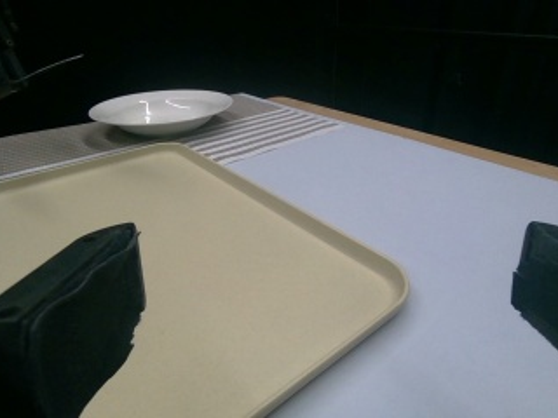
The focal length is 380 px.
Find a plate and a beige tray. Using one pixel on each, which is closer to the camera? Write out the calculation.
Plate: pixel (152, 114), depth ≈ 62.0 cm
Beige tray: pixel (271, 291), depth ≈ 25.8 cm
Depths: 25.8 < 62.0
Answer: beige tray
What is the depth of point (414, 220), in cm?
34.4
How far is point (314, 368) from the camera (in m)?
0.19
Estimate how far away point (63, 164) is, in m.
0.46
